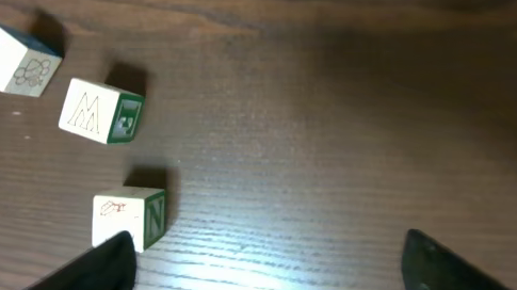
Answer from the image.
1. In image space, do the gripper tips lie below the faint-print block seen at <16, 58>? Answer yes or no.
Yes.
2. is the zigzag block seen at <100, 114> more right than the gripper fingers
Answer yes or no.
No
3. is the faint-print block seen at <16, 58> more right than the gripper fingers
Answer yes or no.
No
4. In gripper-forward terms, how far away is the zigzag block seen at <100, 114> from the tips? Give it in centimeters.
Roughly 10.3 cm.
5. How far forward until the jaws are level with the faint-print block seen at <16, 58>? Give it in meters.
Close to 0.123 m.
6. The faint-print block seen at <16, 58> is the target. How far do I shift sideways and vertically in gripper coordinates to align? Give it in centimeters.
Go 14.1 cm left and 3.1 cm up.
